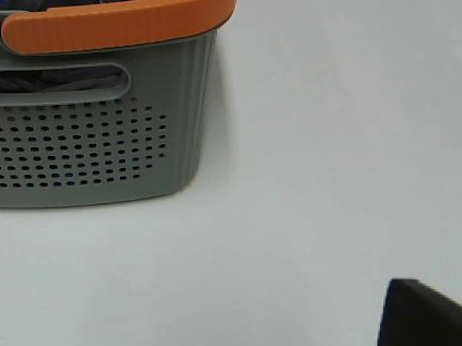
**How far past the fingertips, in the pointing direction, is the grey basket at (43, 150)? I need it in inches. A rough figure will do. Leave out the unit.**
10

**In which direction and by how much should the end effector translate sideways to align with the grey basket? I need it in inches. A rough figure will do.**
left 3

